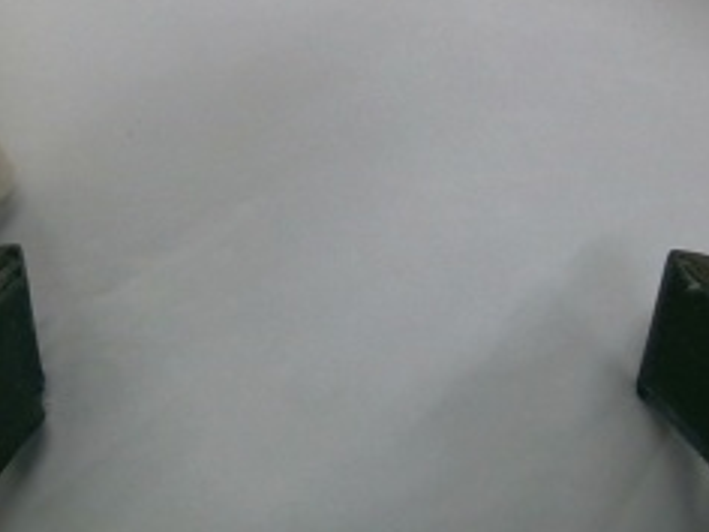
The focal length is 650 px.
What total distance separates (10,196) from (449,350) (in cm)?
7.6

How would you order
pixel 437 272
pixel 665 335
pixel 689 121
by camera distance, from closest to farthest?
pixel 665 335 < pixel 437 272 < pixel 689 121

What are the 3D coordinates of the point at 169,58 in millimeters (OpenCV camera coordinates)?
(-35, -39, 122)

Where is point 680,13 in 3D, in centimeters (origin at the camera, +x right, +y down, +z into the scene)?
(6.6, -5.2, 14.1)

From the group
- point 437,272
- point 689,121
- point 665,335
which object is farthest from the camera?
point 689,121

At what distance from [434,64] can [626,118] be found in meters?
0.037

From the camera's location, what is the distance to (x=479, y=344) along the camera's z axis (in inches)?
4.11

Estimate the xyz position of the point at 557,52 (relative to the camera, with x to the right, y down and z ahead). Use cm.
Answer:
(3.9, -4.2, 13.3)

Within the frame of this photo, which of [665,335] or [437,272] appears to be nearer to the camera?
[665,335]

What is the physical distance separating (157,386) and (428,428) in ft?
0.134

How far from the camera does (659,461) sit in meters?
0.098

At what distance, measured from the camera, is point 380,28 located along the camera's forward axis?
0.131 m

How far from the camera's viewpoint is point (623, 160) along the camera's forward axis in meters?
0.123

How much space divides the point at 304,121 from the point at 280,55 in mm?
16

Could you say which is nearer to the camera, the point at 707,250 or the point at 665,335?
the point at 665,335

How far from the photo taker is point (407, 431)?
9.7 centimetres

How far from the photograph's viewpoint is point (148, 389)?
0.095 meters

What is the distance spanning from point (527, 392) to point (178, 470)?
5.4cm

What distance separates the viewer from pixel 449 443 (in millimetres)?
97

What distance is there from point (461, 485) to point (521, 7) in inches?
3.79

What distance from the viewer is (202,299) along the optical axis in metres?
0.102

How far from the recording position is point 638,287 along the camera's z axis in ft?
0.369

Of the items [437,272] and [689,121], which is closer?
[437,272]
